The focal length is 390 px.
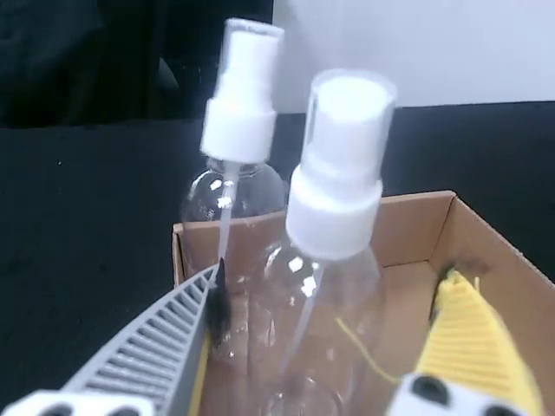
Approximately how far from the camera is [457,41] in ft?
2.876

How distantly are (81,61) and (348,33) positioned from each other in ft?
3.336

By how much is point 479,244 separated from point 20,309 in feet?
0.814

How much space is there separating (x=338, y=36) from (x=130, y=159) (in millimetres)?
1169

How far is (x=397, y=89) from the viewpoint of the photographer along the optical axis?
3.528ft

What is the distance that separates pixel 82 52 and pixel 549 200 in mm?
509

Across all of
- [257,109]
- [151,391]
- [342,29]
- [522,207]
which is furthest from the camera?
[342,29]

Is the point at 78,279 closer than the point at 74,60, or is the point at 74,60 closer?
the point at 78,279

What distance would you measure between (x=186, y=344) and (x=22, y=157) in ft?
1.061

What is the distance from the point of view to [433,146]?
403mm

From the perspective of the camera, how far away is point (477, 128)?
1.454ft

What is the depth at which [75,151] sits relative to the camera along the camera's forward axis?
14.04 inches

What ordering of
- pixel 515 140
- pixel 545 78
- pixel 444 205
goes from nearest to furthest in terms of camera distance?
1. pixel 444 205
2. pixel 515 140
3. pixel 545 78

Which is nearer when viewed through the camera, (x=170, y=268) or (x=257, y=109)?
(x=257, y=109)

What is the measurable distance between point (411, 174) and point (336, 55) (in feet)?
3.683

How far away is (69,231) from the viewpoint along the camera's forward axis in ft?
0.891

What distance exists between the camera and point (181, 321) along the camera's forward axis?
0.101 m

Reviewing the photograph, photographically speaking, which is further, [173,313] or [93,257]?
[93,257]

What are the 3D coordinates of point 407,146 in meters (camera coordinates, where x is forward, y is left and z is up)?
(0.401, -0.142, 0.058)

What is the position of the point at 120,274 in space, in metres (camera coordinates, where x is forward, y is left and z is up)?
(0.244, 0.090, -0.044)

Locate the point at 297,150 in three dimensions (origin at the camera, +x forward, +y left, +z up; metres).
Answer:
(0.379, -0.029, 0.051)

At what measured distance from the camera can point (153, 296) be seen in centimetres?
23.2

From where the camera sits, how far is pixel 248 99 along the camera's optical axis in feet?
0.327
